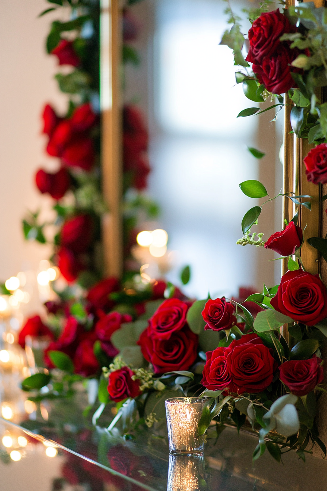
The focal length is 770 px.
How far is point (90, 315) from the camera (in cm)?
122.0
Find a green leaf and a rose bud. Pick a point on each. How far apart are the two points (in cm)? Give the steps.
Green leaf: at (196, 316), depth: about 97.6 cm
Rose bud: at (285, 240), depth: about 86.4 cm
Offset across the image: about 13.6 cm
Depth offset = 97.6 - 86.4 = 11.2 cm
Straight-line distance = sqrt(offset across the image^2 + depth offset^2) = sqrt(13.6^2 + 11.2^2) = 17.6 cm
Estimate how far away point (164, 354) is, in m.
0.96
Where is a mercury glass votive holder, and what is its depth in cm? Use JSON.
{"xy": [184, 425], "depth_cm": 90.0}
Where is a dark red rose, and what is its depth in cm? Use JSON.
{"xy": [249, 365], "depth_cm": 85.7}
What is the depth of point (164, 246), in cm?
125.8
